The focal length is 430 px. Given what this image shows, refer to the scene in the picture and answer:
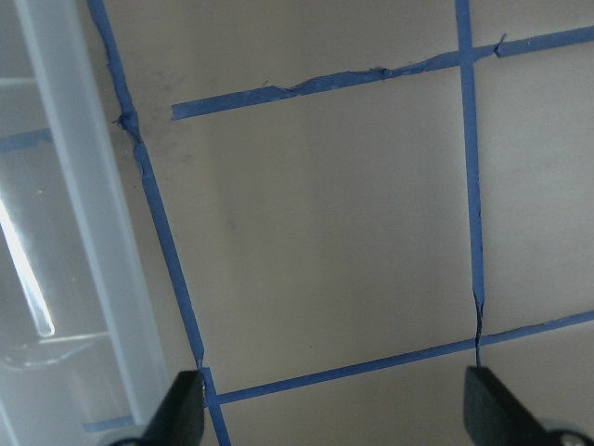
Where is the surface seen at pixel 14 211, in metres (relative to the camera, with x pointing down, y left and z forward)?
(-0.008, 0.202, 0.306)

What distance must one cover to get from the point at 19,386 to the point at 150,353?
110mm

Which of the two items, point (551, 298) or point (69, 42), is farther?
point (551, 298)

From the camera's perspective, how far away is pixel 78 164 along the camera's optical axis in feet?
0.99

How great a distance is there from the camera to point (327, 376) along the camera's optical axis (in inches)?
14.82

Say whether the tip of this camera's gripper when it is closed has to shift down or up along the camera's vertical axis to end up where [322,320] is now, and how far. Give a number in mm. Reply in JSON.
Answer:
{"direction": "down", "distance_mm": 23}

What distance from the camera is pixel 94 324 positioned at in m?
0.34

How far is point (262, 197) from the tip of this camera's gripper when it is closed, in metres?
0.18

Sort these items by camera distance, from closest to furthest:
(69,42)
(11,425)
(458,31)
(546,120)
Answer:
1. (69,42)
2. (458,31)
3. (546,120)
4. (11,425)

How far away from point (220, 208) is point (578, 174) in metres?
0.28

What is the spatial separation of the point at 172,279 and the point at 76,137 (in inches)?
4.79

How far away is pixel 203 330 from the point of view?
0.35 meters

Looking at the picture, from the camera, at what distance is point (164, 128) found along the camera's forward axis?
11.80 inches

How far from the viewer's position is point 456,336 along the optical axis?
0.38 m

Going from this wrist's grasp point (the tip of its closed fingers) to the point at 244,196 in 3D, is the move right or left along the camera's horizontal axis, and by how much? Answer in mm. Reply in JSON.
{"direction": "left", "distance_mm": 52}

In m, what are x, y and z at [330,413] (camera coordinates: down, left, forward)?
(0.171, -0.029, 0.389)

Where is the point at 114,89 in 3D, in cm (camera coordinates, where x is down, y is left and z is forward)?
(-8.9, 12.3, 28.9)

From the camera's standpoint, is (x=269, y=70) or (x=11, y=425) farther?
(x=11, y=425)

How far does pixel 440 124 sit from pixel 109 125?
0.23 metres

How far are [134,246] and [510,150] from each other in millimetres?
294

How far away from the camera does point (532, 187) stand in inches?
13.46

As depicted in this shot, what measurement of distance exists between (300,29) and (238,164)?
0.10 metres

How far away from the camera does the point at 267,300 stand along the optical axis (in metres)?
0.35

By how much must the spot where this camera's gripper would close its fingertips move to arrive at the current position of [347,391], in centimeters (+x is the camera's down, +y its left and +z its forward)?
(9.2, -3.1, 22.3)

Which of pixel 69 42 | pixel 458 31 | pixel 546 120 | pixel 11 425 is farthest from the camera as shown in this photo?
pixel 11 425

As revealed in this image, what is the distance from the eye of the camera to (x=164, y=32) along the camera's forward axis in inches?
11.08

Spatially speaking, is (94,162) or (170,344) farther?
(170,344)
